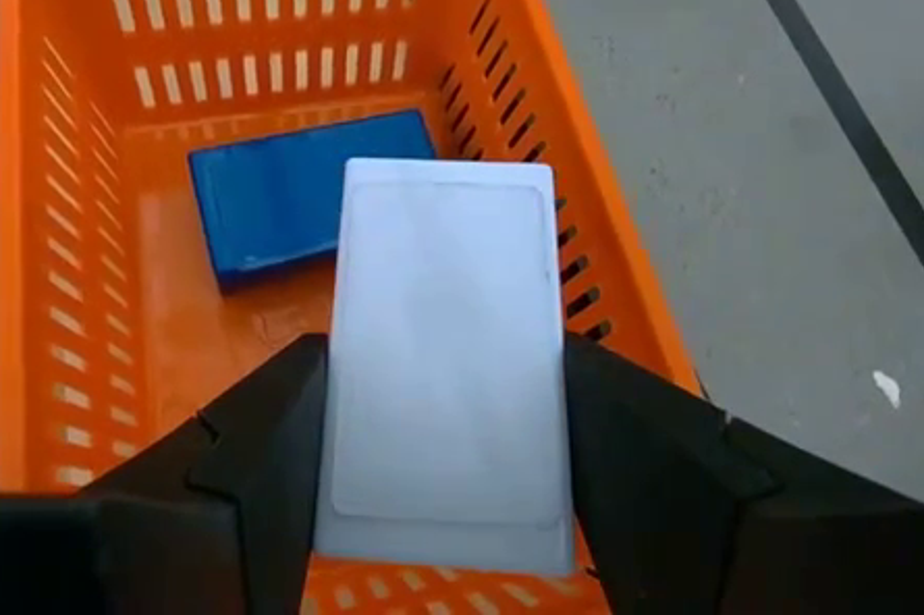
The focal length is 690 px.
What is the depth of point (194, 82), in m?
0.18
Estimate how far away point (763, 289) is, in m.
0.66
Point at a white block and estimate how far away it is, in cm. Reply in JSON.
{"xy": [443, 493], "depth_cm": 8.9}
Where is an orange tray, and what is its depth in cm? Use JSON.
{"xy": [204, 32], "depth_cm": 16.2}
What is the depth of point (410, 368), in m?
0.09
